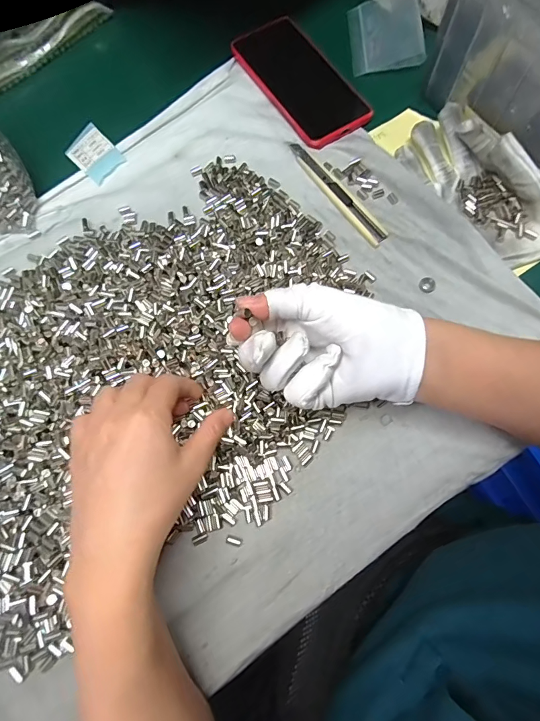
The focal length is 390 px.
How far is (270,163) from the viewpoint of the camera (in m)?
0.38

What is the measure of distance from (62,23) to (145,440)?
46.7 cm

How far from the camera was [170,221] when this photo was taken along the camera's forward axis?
36.9 centimetres

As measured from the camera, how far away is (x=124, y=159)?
38.9cm

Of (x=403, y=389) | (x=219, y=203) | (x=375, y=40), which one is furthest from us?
(x=375, y=40)

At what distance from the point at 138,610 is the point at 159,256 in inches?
10.31

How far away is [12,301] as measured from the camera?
347 millimetres

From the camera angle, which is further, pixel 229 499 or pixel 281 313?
pixel 229 499

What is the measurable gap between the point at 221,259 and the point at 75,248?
141 millimetres

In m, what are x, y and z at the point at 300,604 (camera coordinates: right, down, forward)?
(0.022, 0.170, 0.271)

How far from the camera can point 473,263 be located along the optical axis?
337mm

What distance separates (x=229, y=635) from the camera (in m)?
0.27

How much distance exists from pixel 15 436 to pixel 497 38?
1.590 feet

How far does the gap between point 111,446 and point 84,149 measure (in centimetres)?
31.0

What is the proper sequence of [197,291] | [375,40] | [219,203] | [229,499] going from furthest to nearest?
[375,40] → [219,203] → [197,291] → [229,499]

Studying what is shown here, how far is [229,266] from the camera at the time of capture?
0.34m

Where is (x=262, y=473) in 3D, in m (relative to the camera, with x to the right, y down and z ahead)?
(-0.005, 0.087, 0.299)

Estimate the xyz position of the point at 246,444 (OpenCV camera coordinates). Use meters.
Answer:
(-0.018, 0.065, 0.299)

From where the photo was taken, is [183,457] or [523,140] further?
[523,140]

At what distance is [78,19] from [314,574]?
588 mm

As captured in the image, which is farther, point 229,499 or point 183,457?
point 229,499

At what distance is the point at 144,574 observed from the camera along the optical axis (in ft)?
0.69

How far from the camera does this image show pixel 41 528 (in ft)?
0.92
